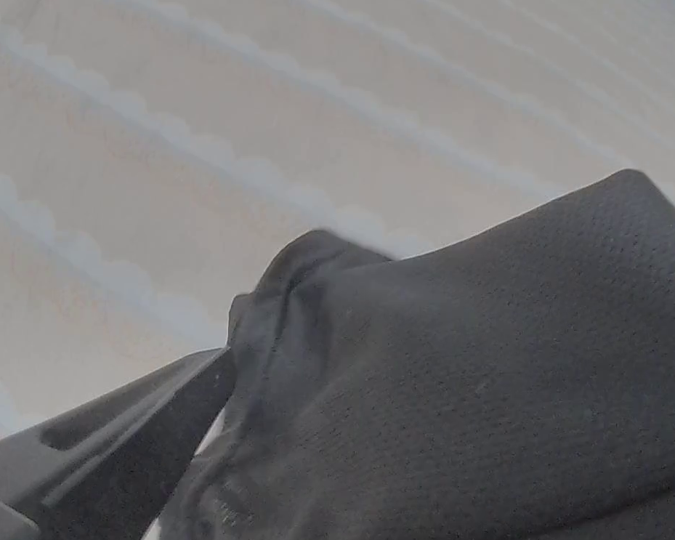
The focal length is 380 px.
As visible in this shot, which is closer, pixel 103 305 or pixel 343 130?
pixel 103 305

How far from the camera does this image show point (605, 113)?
267 millimetres

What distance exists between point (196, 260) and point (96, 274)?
0.05m

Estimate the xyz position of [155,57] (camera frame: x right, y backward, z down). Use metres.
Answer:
(-0.115, -0.195, -0.119)

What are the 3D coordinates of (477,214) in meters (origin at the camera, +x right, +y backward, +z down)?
(0.079, -0.204, -0.030)

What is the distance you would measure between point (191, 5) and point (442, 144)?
0.20m

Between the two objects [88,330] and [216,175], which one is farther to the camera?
[216,175]

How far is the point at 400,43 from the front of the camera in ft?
0.78

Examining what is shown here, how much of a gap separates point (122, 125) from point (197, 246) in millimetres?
81

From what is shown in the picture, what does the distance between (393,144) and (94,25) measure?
21.2 cm

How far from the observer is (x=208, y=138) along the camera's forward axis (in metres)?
0.19

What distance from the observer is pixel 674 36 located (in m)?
0.41

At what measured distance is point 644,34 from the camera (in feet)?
1.21

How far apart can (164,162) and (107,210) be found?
0.04 m

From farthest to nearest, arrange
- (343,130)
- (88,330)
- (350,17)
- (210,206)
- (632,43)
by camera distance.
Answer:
(632,43) > (350,17) > (343,130) > (210,206) > (88,330)

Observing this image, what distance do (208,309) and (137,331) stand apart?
0.103 feet

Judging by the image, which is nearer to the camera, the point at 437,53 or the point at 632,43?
the point at 437,53

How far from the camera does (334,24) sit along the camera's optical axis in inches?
9.08

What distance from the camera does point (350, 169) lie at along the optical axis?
0.20 m

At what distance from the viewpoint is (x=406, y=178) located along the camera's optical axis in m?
0.20

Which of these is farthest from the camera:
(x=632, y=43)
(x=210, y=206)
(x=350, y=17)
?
(x=632, y=43)

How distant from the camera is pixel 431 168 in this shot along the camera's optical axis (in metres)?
0.21

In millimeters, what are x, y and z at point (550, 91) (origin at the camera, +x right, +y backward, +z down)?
(177, -257, -144)
